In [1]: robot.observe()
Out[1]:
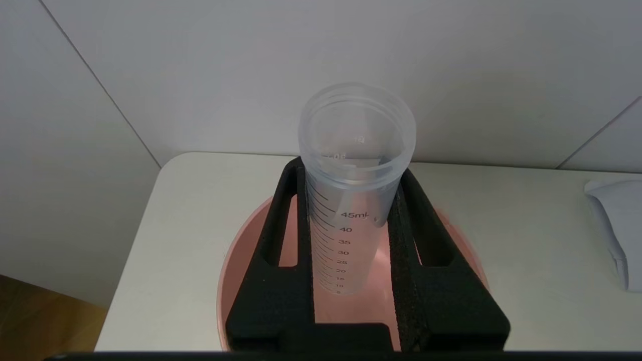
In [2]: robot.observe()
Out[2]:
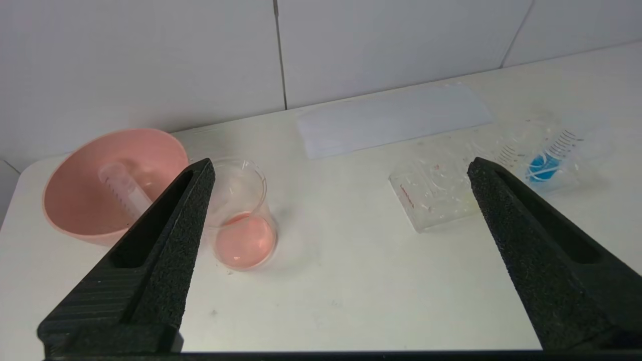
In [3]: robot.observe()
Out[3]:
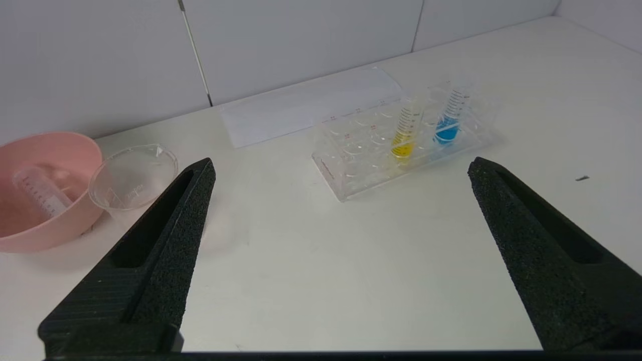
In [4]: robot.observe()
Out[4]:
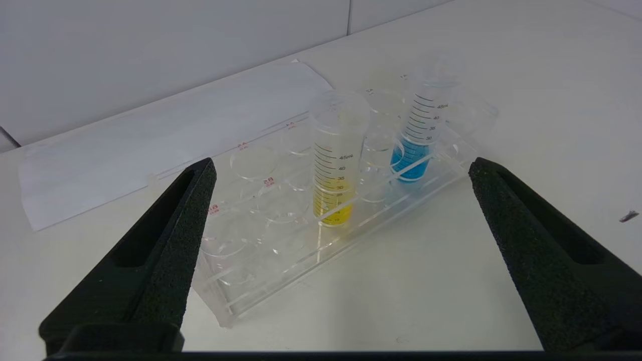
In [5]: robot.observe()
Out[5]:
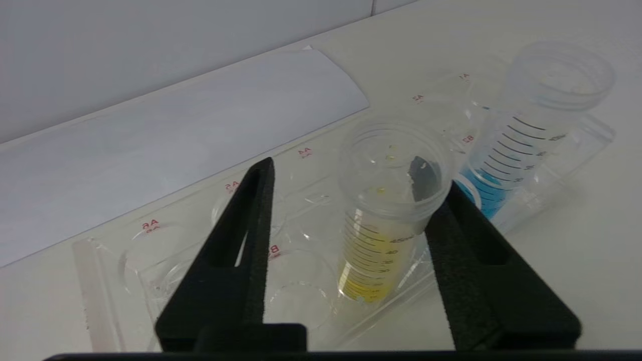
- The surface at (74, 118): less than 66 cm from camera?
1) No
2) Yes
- 2
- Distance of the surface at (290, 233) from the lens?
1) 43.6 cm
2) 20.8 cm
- 2
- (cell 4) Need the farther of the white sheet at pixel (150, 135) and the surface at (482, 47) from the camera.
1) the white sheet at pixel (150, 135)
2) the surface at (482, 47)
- 2
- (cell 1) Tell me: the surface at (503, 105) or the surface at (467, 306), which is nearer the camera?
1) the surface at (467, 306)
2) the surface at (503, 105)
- 1
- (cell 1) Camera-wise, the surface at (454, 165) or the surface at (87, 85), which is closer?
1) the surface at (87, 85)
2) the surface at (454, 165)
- 1
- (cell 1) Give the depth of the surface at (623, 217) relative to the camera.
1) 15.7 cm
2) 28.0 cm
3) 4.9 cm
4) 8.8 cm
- 2
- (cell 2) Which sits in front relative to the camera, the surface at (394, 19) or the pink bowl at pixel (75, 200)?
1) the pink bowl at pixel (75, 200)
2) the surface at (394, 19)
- 1
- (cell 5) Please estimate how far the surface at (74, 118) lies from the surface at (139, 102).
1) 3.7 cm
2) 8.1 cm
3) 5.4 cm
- 3
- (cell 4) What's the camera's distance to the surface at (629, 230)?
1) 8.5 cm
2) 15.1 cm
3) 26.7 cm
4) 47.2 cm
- 3
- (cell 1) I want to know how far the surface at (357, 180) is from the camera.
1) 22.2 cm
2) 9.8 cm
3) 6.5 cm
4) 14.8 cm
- 2
